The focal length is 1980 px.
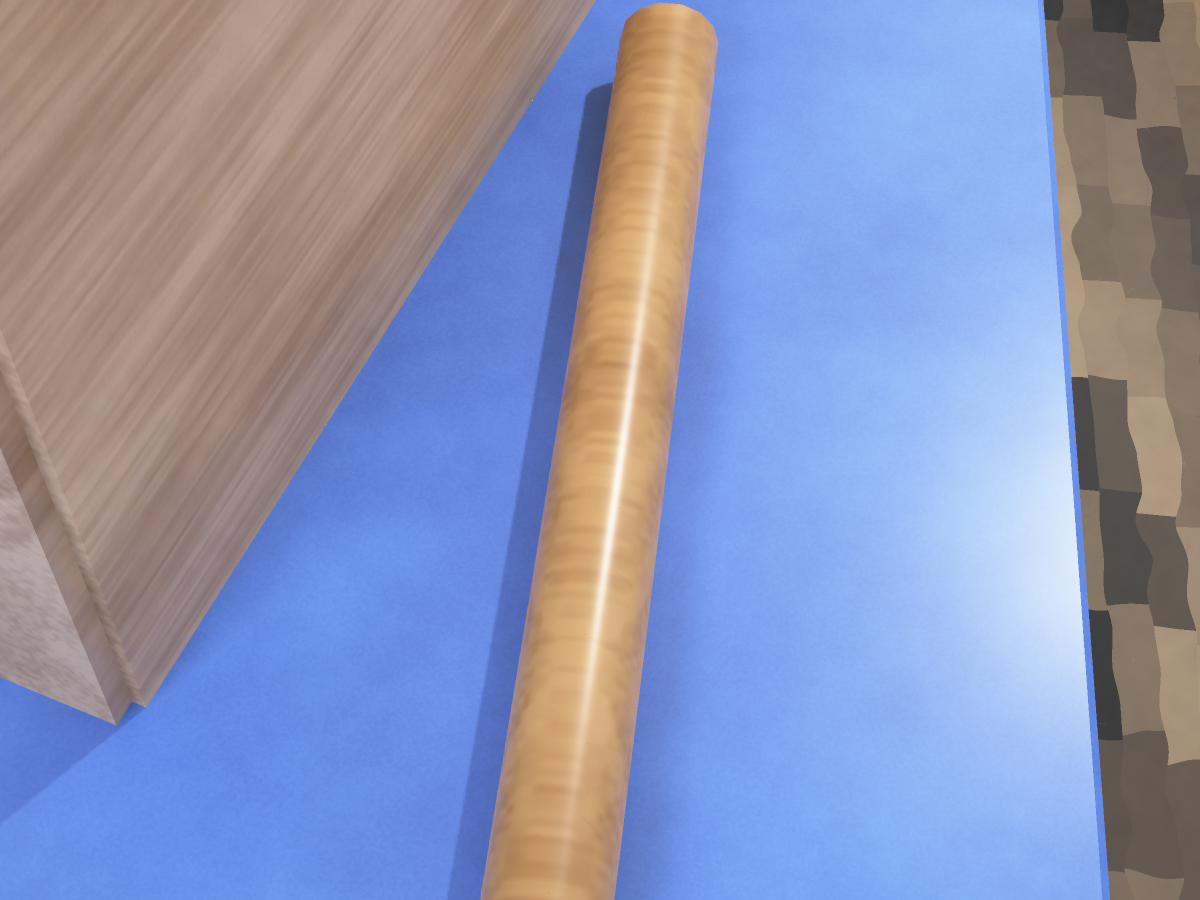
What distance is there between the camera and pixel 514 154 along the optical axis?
1.642 ft

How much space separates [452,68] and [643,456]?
0.103m

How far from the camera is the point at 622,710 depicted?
1.269 feet

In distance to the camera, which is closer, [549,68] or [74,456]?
[74,456]

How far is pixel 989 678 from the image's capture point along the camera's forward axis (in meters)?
0.414

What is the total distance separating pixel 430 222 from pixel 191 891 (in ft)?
0.552

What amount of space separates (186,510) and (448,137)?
0.389 feet

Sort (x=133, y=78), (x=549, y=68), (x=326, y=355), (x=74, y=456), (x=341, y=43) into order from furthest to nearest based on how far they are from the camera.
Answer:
(x=549, y=68) → (x=326, y=355) → (x=341, y=43) → (x=74, y=456) → (x=133, y=78)

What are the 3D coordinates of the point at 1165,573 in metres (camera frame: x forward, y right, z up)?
(1.386, 0.395, -0.086)

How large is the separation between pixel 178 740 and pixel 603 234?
0.485 feet

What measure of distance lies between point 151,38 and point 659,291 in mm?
153

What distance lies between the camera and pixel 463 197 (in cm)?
48.7

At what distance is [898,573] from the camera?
16.89 inches

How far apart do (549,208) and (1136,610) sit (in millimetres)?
974

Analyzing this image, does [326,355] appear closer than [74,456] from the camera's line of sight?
No

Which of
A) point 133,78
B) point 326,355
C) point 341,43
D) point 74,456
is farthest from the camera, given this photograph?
point 326,355

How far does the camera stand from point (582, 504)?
40.9cm

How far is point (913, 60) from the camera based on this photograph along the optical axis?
1.708 feet

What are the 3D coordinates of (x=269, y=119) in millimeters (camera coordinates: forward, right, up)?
(372, -62, 62)

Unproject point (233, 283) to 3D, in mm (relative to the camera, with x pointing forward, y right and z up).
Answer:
(381, -70, 32)

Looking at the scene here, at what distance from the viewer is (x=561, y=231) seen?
1.593ft

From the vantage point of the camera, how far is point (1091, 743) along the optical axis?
1.331 ft
